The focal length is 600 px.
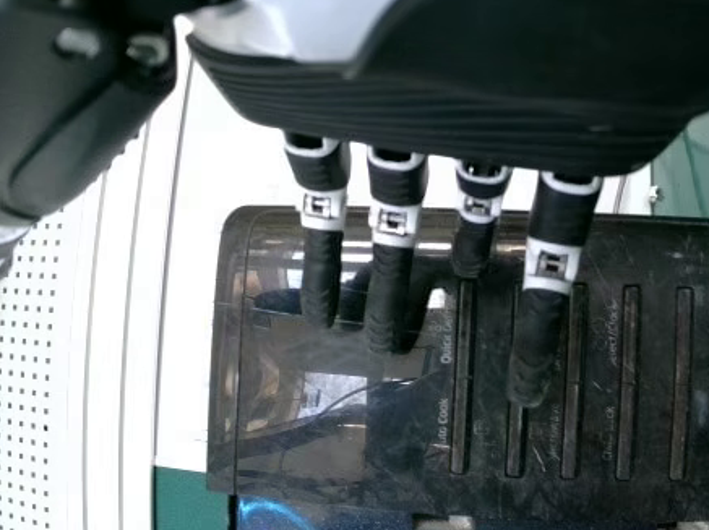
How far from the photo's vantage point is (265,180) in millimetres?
720

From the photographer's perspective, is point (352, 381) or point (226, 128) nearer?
point (352, 381)

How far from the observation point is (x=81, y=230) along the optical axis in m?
0.79

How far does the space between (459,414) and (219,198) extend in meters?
0.60

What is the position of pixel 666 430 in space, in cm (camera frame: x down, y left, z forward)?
(5.4, -9.9, 16.9)

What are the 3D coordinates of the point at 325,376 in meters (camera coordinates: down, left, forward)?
(0.037, 0.010, 0.197)

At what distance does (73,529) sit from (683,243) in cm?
81.6

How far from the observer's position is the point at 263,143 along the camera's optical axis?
28.71 inches

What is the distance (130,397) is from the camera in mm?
724

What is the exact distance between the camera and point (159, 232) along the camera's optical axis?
0.76m

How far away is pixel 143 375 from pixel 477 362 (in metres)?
0.63

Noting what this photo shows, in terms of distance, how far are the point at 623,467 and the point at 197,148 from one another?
69.2 cm

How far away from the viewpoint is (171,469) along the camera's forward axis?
69.5 centimetres

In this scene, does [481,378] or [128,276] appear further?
[128,276]

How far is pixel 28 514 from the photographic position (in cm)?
73.2

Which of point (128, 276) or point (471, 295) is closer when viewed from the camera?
point (471, 295)

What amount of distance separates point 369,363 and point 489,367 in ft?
0.13

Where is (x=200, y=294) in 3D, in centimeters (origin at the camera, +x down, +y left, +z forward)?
(3.5, 19.0, 72.2)

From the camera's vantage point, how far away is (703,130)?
0.41 metres

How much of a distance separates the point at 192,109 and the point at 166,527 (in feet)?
1.78

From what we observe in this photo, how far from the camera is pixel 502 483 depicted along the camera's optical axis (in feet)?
0.59
